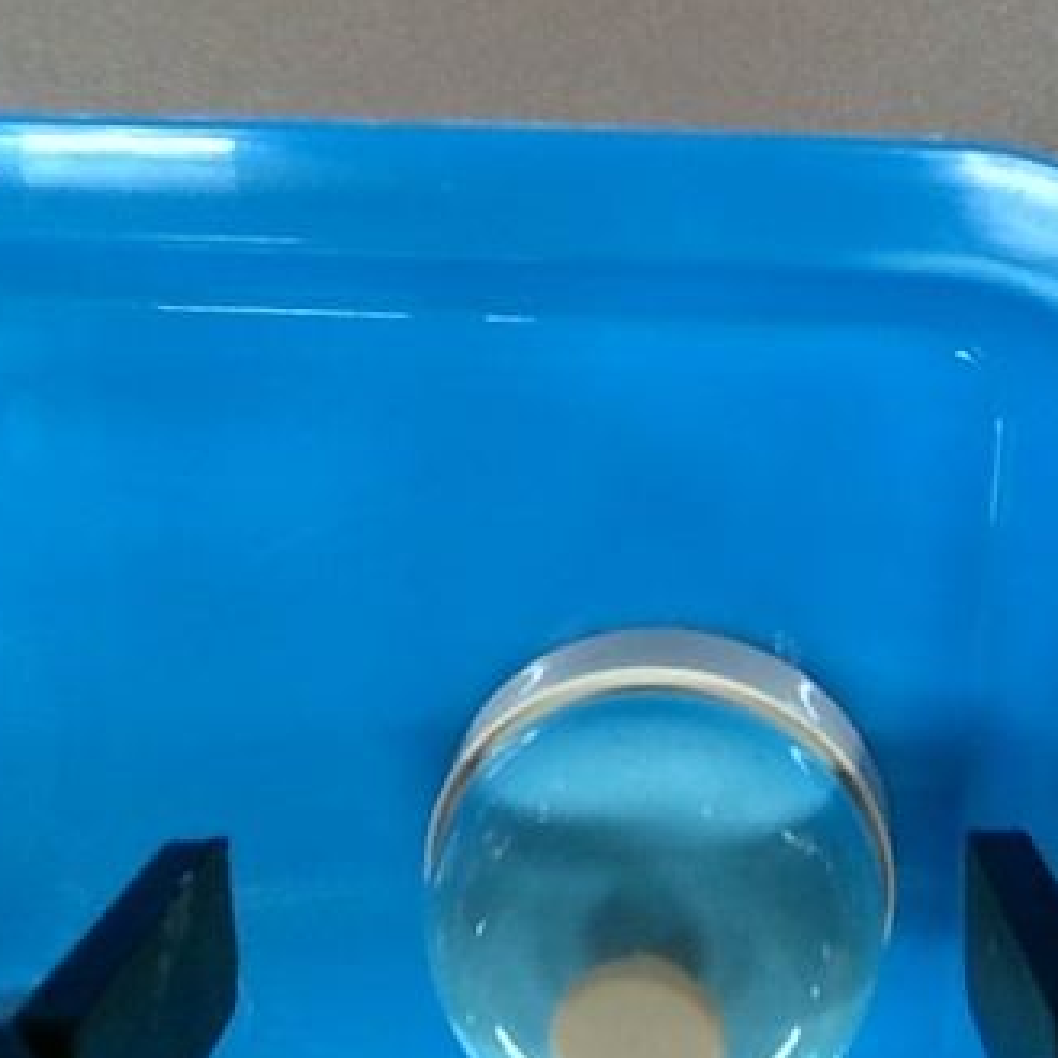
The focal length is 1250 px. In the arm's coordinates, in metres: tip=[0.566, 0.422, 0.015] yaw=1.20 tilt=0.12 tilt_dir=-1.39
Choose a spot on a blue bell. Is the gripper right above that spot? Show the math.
Blue bell: pixel (664, 882)
Spot straight below the gripper: (597, 856)
Gap right in the picture ≈ 0.012 m
Gap up in the picture ≈ 0.009 m, ignoring height (the point only appears below the landing spot because of the viewpoint)
Picture right, in the arm's axes = (cos(yaw), sin(yaw)) = (cos(1.20), sin(1.20)) = (0.362, 0.932)
Picture up, in the arm's axes = (-sin(yaw), cos(yaw)) = (-0.932, 0.362)
Move = gap right · picture right + gap up · picture up = 0.012 · (0.362, 0.932) + 0.009 · (-0.932, 0.362) = (-0.004, 0.014) m
Goal = tip + move = (0.566, 0.422) + (-0.004, 0.014) = (0.562, 0.436) m
Distance to move = √((-0.004)² + 0.014²) = 0.015 m
Lined up (within 0.02 m)? 0.015 < 0.02, so yes
